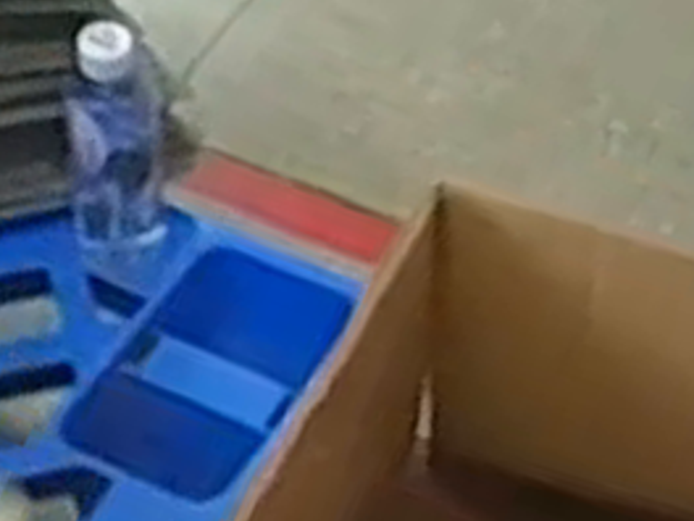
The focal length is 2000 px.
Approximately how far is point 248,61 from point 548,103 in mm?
244

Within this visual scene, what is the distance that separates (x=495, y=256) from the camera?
0.828 meters

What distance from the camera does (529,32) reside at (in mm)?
1681

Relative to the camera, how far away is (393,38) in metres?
1.675

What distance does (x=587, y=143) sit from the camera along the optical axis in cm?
158.1

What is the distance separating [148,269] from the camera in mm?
1255

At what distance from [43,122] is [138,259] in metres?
0.104

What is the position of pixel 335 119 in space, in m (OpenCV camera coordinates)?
(-0.009, -0.111, 1.586)

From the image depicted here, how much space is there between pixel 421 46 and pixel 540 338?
847 millimetres

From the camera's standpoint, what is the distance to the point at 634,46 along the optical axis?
1.677 metres

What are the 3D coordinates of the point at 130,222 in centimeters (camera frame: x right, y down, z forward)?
(-13.5, -2.4, 125.1)

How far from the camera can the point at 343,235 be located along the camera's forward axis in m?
1.428

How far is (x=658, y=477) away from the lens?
2.844 ft

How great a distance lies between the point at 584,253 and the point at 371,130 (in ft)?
2.572

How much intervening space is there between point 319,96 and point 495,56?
0.544 feet

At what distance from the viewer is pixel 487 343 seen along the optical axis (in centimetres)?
86.3

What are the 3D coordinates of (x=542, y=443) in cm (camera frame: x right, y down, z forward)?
(8.7, 8.1, 88.9)

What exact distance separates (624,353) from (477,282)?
0.068 metres
